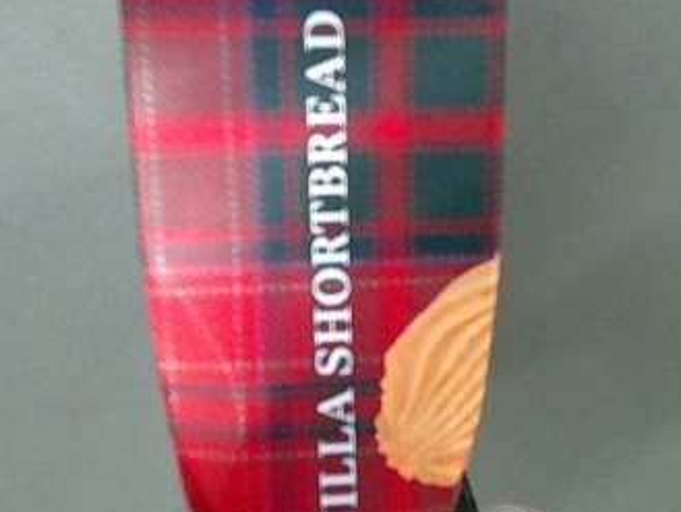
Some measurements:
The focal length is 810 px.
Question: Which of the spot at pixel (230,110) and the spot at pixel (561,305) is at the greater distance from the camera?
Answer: The spot at pixel (561,305).

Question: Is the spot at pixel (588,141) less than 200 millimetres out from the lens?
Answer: No.

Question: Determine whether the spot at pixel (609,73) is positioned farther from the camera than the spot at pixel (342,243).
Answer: Yes.

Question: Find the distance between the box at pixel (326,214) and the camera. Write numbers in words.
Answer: Eighty-five millimetres.

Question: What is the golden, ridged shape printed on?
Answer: The golden, ridged shape is printed on the tartan package.

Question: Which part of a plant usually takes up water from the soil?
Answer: The roots

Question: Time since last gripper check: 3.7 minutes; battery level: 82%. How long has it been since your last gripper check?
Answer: 3.7 minutes

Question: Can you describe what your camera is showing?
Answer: A red and dark green tartan package of shortbread, with white lettering and a picture of a golden biscuit, is seen against a plain grey background.

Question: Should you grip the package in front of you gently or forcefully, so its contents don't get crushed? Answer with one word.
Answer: Gently

